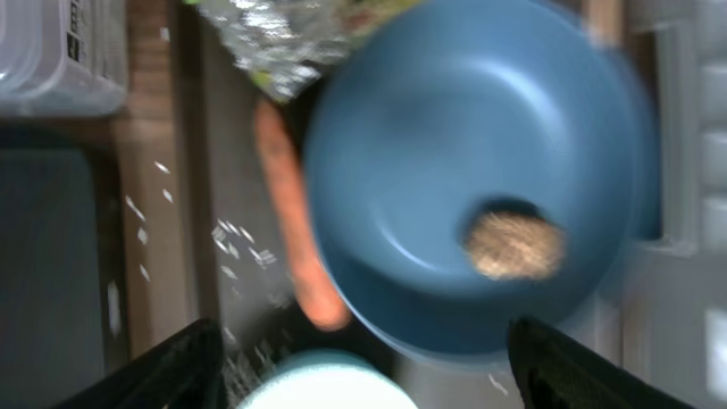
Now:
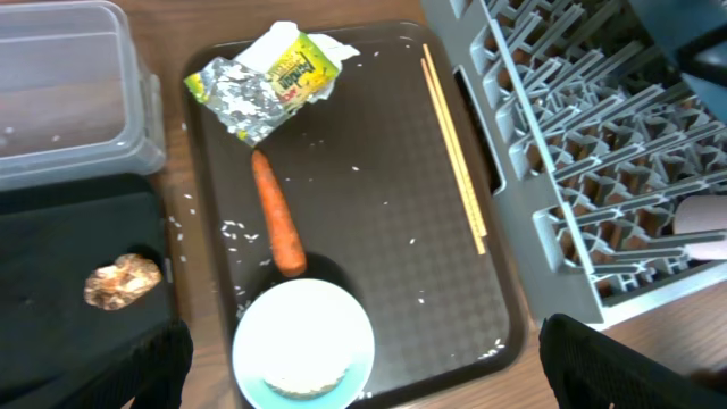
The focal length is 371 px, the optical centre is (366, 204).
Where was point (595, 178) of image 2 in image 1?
out of view
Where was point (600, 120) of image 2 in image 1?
out of view
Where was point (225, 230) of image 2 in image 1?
[219, 237]
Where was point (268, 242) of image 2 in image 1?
[287, 267]
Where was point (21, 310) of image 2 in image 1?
out of view
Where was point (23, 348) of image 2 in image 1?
out of view
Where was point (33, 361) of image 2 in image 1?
out of view
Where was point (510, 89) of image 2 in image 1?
out of view
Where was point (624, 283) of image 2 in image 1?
out of view
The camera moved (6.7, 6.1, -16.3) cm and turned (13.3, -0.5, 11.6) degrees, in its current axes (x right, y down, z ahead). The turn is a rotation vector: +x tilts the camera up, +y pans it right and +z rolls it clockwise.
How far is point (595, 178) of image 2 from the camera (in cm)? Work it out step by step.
Match in image 1: out of view, so can't triangulate
Depth: about 43.9 cm
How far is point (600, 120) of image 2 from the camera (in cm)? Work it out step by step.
Match in image 1: out of view, so can't triangulate
Depth: about 45.2 cm
